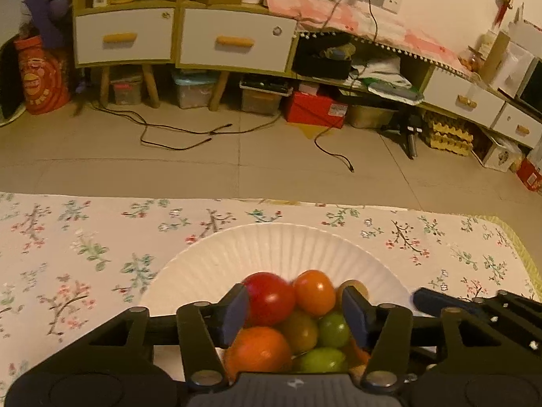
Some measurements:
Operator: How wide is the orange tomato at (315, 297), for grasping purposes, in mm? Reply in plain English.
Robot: The physical width of the orange tomato at (315, 297) comes out to 28 mm.
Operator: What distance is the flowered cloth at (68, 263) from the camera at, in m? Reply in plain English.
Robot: In this image, the depth of the flowered cloth at (68, 263) is roughly 0.20 m.
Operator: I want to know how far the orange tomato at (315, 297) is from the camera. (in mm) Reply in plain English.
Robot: Seen from the camera, the orange tomato at (315, 297) lies at a depth of 201 mm.
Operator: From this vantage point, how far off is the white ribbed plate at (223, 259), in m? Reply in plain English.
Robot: The camera is separated from the white ribbed plate at (223, 259) by 0.21 m.
